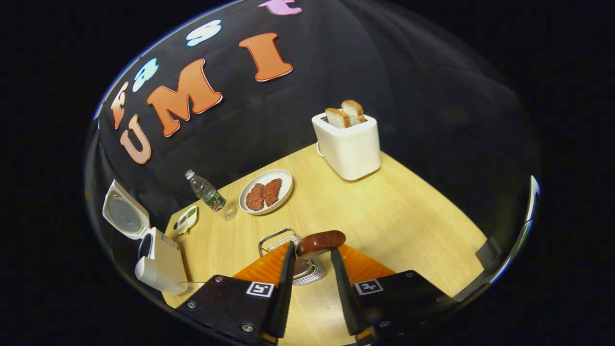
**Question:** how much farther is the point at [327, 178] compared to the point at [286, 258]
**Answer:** approximately 36 centimetres

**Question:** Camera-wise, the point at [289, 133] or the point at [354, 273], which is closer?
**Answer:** the point at [354, 273]

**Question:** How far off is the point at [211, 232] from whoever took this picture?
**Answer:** approximately 43 centimetres

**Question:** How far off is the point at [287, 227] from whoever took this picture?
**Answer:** approximately 37 centimetres

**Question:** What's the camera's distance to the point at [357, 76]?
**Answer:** approximately 56 centimetres

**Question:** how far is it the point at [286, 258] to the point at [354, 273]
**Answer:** approximately 6 centimetres

